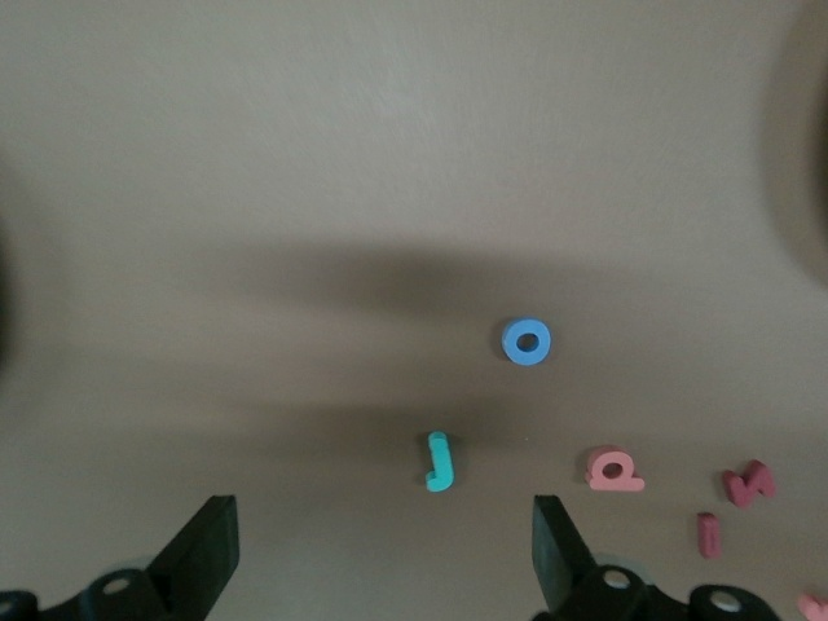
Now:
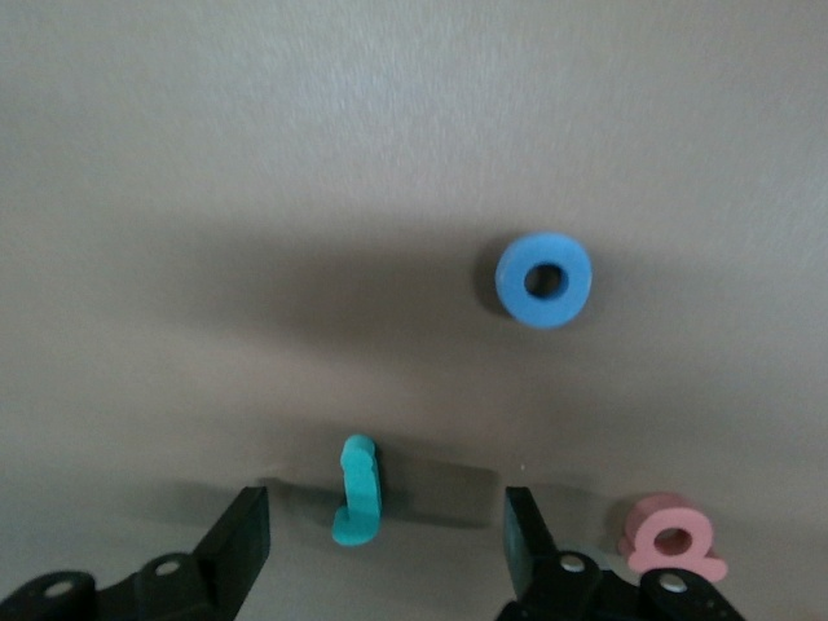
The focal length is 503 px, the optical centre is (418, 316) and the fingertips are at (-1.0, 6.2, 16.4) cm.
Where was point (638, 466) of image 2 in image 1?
[590, 432]
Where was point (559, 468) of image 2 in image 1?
[547, 438]
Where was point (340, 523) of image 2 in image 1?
[430, 480]
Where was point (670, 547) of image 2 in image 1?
[611, 474]
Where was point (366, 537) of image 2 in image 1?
[445, 486]
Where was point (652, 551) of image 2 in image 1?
[602, 477]
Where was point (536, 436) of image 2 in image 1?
[532, 421]
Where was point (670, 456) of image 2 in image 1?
[606, 424]
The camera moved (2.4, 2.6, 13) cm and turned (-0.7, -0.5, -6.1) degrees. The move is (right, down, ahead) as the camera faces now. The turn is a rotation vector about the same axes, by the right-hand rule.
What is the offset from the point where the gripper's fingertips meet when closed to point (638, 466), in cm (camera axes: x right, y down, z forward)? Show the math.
Match in image 1: (590, 432)
Lens distortion: small
Corrected for the turn = (590, 432) rotated by (0.7, 0.5, 6.1) degrees = (581, 444)
Shift in x = 581 − 638 = -57 px
Pixels from centre = 581 − 418 = 163 px
Depth = (focal length × move right − pixels from centre × move ahead) ÷ shift = (503 × 2.4 − 163 × 13) ÷ (-57) = (1207.2 − 2119) ÷ (-57) = -911.8 ÷ (-57) = 16.0 cm
Right of the camera = (x − centre x) × depth ÷ focal length = (638 − 418) × 16.0 ÷ 503 = 7.0 cm
Down from the camera = (y − centre y) × depth ÷ focal length = (466 − 316) × 16.0 ÷ 503 = 4.8 cm
Offset = (right, down, depth) − fingertips = (7.0, 4.8, 16.0) − (-1.0, 6.2, 16.4) = (8.0, -1.4, -0.4) cm
Between the fingers? no
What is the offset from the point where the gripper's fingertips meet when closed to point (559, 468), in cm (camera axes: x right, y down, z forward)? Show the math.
Match in image 1: (547, 438)
Lens distortion: small
Corrected for the turn = (547, 438) rotated by (0.7, 0.5, 6.1) degrees = (538, 445)
Shift in y = 445 − 468 = -23 px
Pixels from centre = 445 − 316 = 129 px
Depth = (focal length × move down − pixels from centre × move ahead) ÷ shift = (503 × 2.6 − 129 × 13) ÷ (-23) = (1307.8 − 1677) ÷ (-23) = -369.2 ÷ (-23) = 16.1 cm
Right of the camera = (x − centre x) × depth ÷ focal length = (559 − 418) × 16.1 ÷ 503 = 4.5 cm
Down from the camera = (y − centre y) × depth ÷ focal length = (468 − 316) × 16.1 ÷ 503 = 4.9 cm
Offset = (right, down, depth) − fingertips = (4.5, 4.9, 16.1) − (-1.0, 6.2, 16.4) = (5.5, -1.3, -0.3) cm
Between the fingers? no
